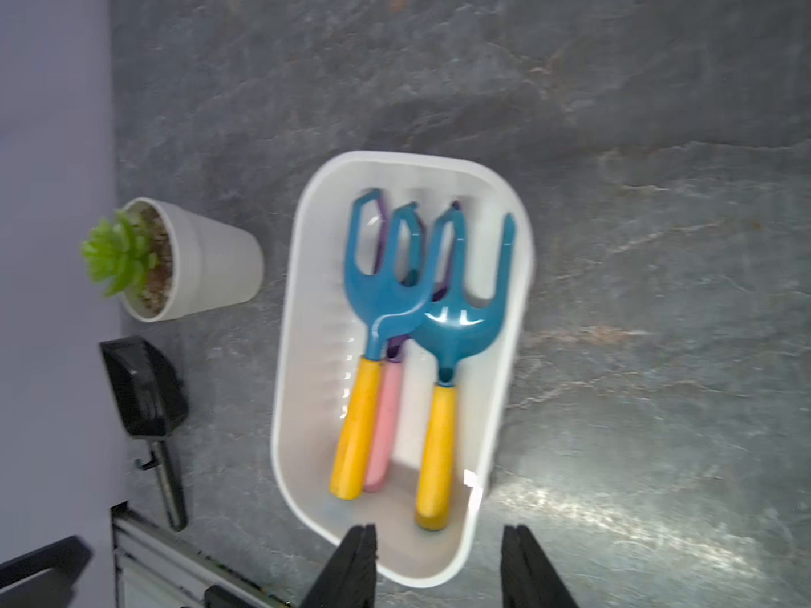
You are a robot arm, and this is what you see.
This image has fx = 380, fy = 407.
Input: From the camera's view, to which side is the potted plant displaced from the gripper, right or left?
(A) left
(B) right
Output: (A) left
Input: If the robot exchanged the positions of the potted plant and the wooden handle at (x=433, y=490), would the wooden handle appear on the right or left of the potted plant?
(A) left
(B) right
Output: (A) left
Input: Discarding the one that sits lower in the picture, which of the potted plant or the wooden handle is kept?
(A) the potted plant
(B) the wooden handle
Output: (A) the potted plant
Input: Compared with the potted plant, does the wooden handle have more room between it and the photo's bottom edge?
(A) yes
(B) no
Output: (B) no
